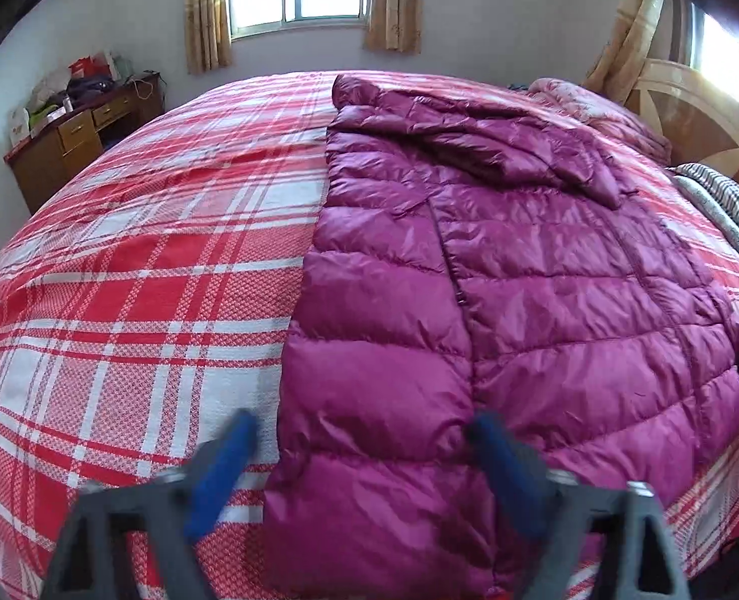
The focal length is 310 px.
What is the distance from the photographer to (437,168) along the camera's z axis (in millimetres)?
222

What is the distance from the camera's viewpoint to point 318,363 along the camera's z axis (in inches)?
4.26

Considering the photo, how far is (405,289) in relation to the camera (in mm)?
128

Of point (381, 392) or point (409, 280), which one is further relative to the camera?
point (409, 280)

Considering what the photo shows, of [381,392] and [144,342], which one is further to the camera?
[144,342]

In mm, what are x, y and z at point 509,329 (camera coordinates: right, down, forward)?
(60, 12, 123)

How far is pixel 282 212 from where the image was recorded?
20.6cm

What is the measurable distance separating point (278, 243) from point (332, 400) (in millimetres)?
116

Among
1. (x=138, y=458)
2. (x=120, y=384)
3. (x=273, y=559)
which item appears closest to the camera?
(x=273, y=559)

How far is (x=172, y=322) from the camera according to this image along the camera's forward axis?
143 mm

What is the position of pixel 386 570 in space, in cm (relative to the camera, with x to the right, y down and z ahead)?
(0.5, 7.8, 6.5)

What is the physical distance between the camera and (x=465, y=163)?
218mm

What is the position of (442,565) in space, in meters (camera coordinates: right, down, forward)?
(0.023, 0.080, 0.067)

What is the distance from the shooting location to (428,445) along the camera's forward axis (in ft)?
0.304

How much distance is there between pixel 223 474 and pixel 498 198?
0.725 ft

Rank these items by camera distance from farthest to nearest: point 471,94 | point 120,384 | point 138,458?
point 471,94
point 120,384
point 138,458

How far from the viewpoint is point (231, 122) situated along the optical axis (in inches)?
17.36

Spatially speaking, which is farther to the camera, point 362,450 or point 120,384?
point 120,384

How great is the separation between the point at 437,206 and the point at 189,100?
243.3 centimetres

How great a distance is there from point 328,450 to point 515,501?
60 mm

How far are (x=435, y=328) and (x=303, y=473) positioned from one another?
0.239 ft

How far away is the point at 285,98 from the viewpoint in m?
0.572

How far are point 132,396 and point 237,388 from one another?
5.9cm
